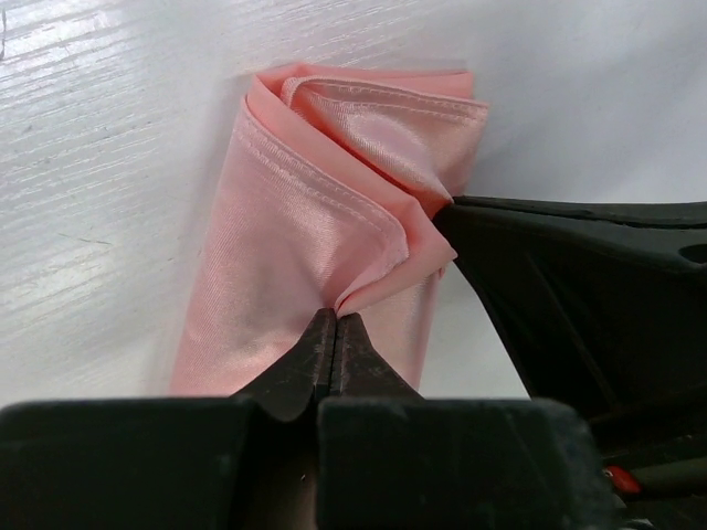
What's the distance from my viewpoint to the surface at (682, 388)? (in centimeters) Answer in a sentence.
By my estimate, the surface at (682, 388) is 9.2 centimetres from the camera.
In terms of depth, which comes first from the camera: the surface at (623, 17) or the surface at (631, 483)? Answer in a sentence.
Out of the surface at (623, 17) and the surface at (631, 483), closest to the camera is the surface at (631, 483).
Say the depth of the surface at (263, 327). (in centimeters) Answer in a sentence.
The surface at (263, 327) appears at a camera distance of 15.6 centimetres.
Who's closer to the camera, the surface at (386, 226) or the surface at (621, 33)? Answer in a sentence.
Between the surface at (386, 226) and the surface at (621, 33), the one more in the foreground is the surface at (386, 226).
